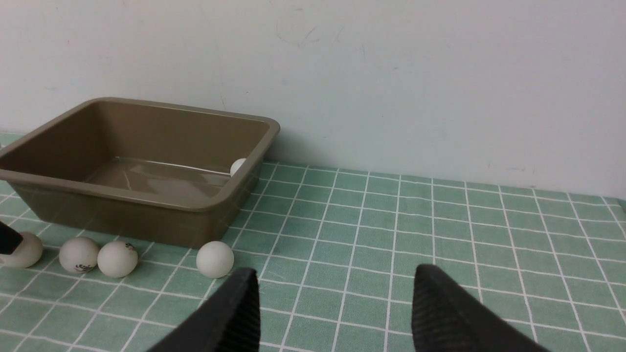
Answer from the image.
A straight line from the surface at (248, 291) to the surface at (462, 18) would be twenty-one inches long.
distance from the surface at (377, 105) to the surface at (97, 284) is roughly sixteen inches
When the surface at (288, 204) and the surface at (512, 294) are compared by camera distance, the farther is the surface at (288, 204).
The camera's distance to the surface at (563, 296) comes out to nineteen inches.
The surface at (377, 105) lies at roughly twenty-five inches from the camera.
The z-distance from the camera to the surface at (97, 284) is nineteen inches.
